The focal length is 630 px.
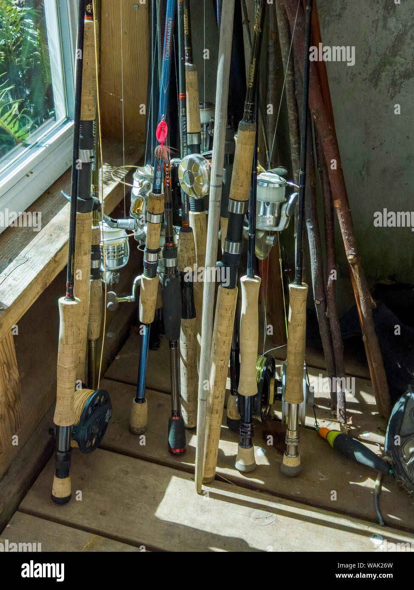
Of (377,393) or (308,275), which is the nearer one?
(377,393)

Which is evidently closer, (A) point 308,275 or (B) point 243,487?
(B) point 243,487

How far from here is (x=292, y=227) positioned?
284 centimetres

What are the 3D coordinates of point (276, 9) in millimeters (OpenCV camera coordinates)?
(238, -979, 2156)

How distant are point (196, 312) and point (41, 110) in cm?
97

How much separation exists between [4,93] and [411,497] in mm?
1928

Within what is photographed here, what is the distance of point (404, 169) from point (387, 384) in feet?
3.03

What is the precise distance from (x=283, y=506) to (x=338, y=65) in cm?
172

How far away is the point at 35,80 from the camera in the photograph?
233 centimetres

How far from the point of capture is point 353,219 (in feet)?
9.23

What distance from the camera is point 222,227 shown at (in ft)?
7.25

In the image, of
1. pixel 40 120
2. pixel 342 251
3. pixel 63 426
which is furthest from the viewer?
pixel 342 251

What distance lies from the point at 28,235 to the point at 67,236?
13 centimetres

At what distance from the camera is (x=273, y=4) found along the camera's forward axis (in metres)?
2.28

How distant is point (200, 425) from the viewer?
1.97 m

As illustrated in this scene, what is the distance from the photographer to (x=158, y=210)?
1.98 metres

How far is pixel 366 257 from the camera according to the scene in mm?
2885

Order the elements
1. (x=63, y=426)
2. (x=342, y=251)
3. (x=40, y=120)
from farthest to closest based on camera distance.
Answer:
(x=342, y=251)
(x=40, y=120)
(x=63, y=426)

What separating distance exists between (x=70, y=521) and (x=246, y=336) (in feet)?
2.65

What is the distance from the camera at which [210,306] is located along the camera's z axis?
187 cm

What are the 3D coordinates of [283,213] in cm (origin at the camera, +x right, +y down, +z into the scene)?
(25, -26, 203)

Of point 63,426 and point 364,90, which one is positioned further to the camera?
point 364,90

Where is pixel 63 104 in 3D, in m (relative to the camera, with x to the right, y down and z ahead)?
(-0.58, -0.76, 2.53)
